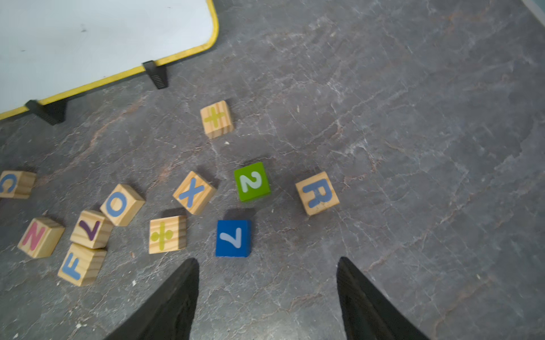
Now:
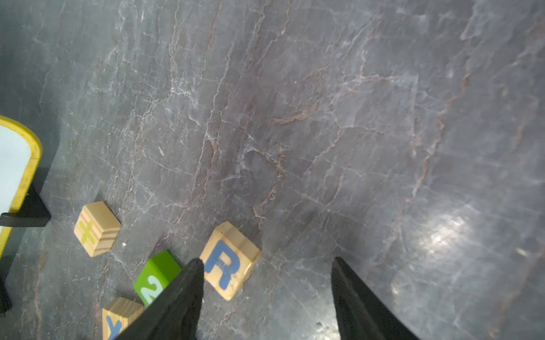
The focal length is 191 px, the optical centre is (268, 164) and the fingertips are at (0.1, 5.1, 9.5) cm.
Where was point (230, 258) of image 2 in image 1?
[325, 192]
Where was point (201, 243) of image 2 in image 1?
[293, 176]
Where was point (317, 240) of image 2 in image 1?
[376, 216]
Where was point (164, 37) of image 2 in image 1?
[340, 55]
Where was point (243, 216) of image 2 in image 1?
[335, 178]
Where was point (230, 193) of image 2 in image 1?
[334, 161]
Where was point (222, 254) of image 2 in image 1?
[321, 187]
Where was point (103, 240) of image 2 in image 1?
[220, 130]
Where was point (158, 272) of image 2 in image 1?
[262, 173]
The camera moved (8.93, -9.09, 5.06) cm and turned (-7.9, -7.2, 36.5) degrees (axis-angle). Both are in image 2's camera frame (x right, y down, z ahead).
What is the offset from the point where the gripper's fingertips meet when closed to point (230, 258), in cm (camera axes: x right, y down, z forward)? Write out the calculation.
Same point in image 1: (325, 192)
Lens distortion: small
Without the rotation = (325, 192) rotated by (7.9, 7.2, -36.5) degrees = (349, 119)
Parallax in y = 119 - 258 = -139 px
Pixels from centre = 119 - 164 = -45 px
Depth = (focal length · move down - pixels from centre · move ahead) / parallax = (191 · (-9.09) - (-45) · 5.06) / (-139) = (-1736.19 - (-227.7)) / (-139) = -1508.49 / (-139) = 10.9 cm
Right of the camera ≈ -2.2 cm
Down from the camera ≈ 5.0 cm
From the fingertips = (right, down, depth) - fingertips = (-2.2, 5.0, 10.9) - (0.1, 5.1, 9.5) = (-2.3, -0.1, 1.4) cm
Would closing now pinch that exact spot? maybe
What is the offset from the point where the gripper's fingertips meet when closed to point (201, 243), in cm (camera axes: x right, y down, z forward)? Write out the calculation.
Same point in image 1: (293, 176)
Lens distortion: small
Without the rotation = (293, 176) rotated by (7.9, 7.2, -36.5) degrees = (311, 126)
Parallax in y = 126 - 243 = -117 px
Pixels from centre = 126 - 164 = -38 px
Depth = (focal length · move down - pixels from centre · move ahead) / parallax = (191 · (-9.09) - (-38) · 5.06) / (-117) = (-1736.19 - (-192.28)) / (-117) = -1543.91 / (-117) = 13.2 cm
Right of the camera ≈ -4.6 cm
Down from the camera ≈ 5.1 cm
From the fingertips = (right, down, depth) - fingertips = (-4.6, 5.1, 13.2) - (0.1, 5.1, 9.5) = (-4.7, 0.0, 3.7) cm
Would closing now pinch that exact spot? no
